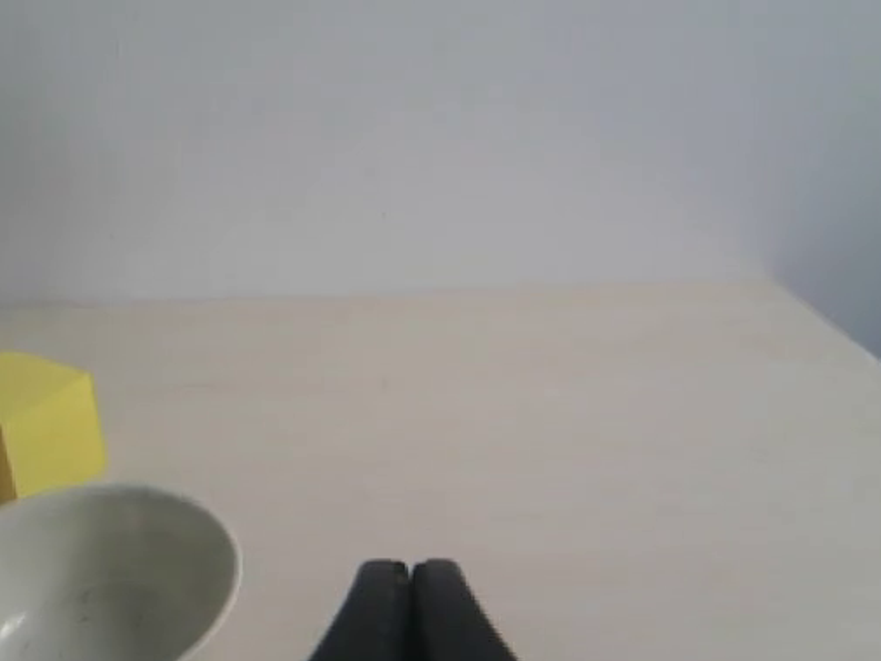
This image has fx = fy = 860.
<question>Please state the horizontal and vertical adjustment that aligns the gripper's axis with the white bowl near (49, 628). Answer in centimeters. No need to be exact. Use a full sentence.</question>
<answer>To center the white bowl near (49, 628) on the tool axis, the gripper moves 15 cm left and 15 cm down.</answer>
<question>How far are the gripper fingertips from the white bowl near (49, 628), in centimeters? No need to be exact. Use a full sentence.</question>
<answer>The straight-line distance between the gripper tips and the white bowl near (49, 628) is 29 cm.</answer>
